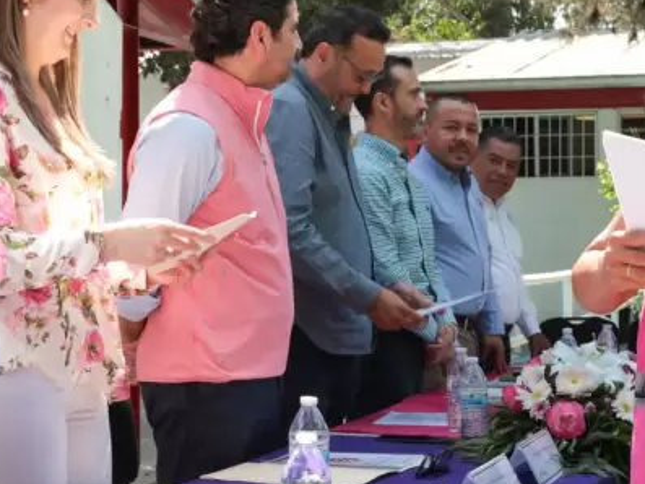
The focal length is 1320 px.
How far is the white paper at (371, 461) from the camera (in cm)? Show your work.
Edge pixels: (327, 460), (423, 463)
True span ≈ 19.9 cm
Span in pixels = √((423 - 327)² + (463 - 460)²) = 96 px
Distance = focal length · true span / span in pixels = 1320 · 19.9 / 96 = 273.6 cm
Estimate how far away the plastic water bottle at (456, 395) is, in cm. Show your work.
Edge pixels: (457, 341), (451, 437)
True span ≈ 22.7 cm
Span in pixels = √((457 - 451)² + (437 - 341)²) = 96 px
Distance = focal length · true span / span in pixels = 1320 · 22.7 / 96 = 312.1 cm
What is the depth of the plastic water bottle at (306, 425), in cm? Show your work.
Edge pixels: (301, 396), (325, 459)
True span ≈ 10.6 cm
Span in pixels = √((325 - 301)² + (459 - 396)²) = 67 px
Distance = focal length · true span / span in pixels = 1320 · 10.6 / 67 = 208.8 cm
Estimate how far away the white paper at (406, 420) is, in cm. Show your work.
Edge pixels: (374, 420), (448, 421)
True span ≈ 19.3 cm
Span in pixels = √((448 - 374)² + (421 - 420)²) = 74 px
Distance = focal length · true span / span in pixels = 1320 · 19.3 / 74 = 344.3 cm
